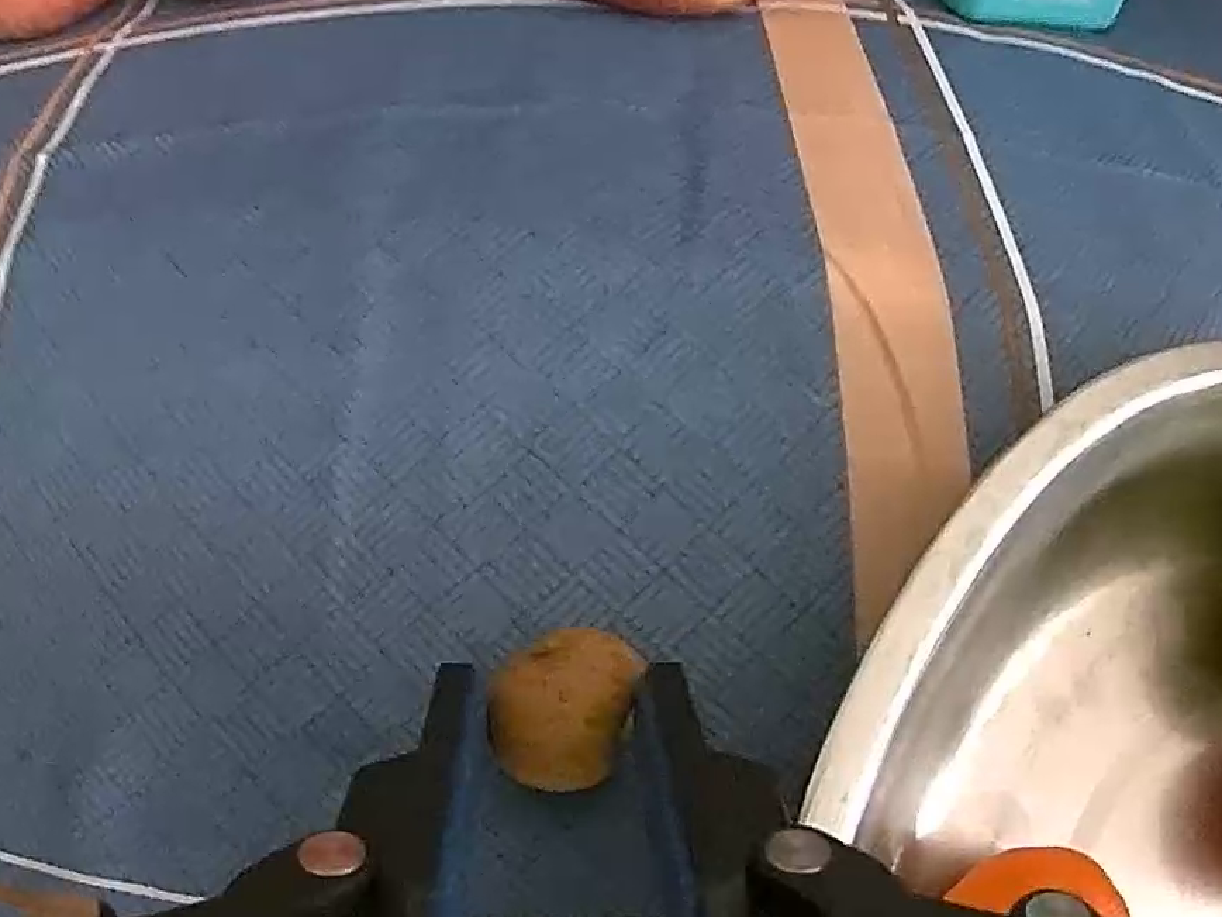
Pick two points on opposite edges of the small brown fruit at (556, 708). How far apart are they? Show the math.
True size ≈ 2.7 cm
Opposite edges: (533, 791), (580, 627)
Size in pixels = √((580 − 533)² + (791 − 627)²) = 171 px
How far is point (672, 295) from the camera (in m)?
0.17
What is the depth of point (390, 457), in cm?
15.9
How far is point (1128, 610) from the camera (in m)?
0.14
